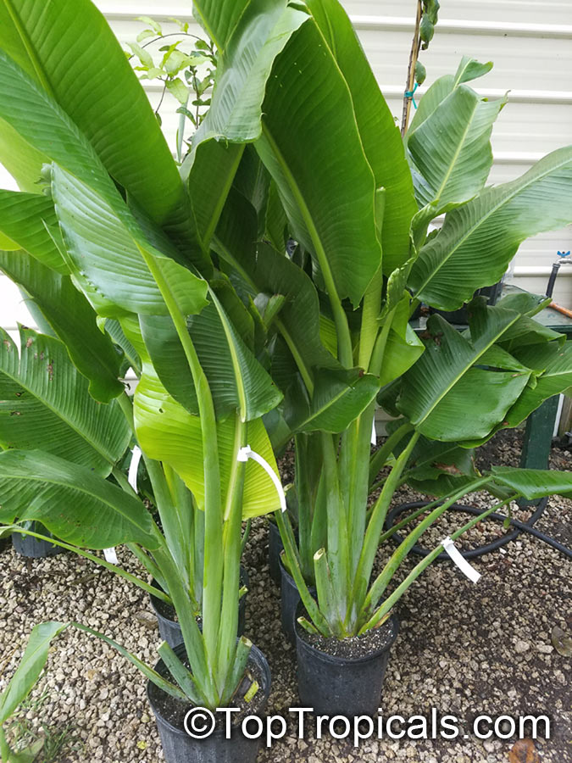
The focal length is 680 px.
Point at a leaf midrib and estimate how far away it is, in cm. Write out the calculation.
Location: (466, 370)
Edge pixels: (416, 426), (517, 314)
Size in the image = √((517 - 416)² + (426 - 314)²) = 151 px
Real size ≈ 34.1 cm
Distance from the camera = focal length · real size / size in the image = 680 · 34.1 / 151 = 153.6 cm
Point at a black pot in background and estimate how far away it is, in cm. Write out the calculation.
Location: (341, 678)
Edge pixels: (298, 682), (385, 674)
Size in the image = √((385 - 298)² + (682 - 674)²) = 87 px
Real size ≈ 19.7 cm
Distance from the camera = focal length · real size / size in the image = 680 · 19.7 / 87 = 154.0 cm
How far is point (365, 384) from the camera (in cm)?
131.4
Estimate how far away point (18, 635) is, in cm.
191.5
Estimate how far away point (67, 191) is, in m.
1.012
